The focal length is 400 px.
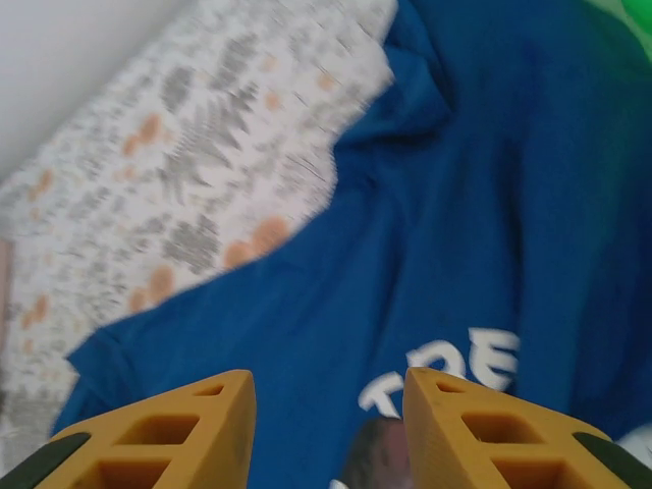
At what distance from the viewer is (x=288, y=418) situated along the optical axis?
0.870 ft

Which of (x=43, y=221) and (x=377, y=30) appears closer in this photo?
(x=377, y=30)

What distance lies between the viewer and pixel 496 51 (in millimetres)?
237

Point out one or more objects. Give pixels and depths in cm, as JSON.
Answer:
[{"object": "lettering", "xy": [487, 359], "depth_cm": 19.4}]

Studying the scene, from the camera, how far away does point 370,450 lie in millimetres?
206

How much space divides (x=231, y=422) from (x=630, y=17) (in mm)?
277

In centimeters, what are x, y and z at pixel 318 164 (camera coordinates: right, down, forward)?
(-0.7, -6.4, 32.4)

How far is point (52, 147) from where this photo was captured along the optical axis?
24.47 inches

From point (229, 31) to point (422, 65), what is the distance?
0.883ft

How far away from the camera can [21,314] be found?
1.870 feet

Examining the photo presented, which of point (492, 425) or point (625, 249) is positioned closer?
point (492, 425)

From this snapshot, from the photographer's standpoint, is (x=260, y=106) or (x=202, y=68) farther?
(x=202, y=68)

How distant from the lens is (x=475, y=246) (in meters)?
0.216

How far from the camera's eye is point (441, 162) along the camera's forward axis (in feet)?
0.805

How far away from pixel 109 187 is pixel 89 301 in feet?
0.463

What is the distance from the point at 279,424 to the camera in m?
0.267

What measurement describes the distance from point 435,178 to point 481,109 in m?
0.048

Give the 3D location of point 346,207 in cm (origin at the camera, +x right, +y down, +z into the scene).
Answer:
(1.4, -2.6, 28.5)
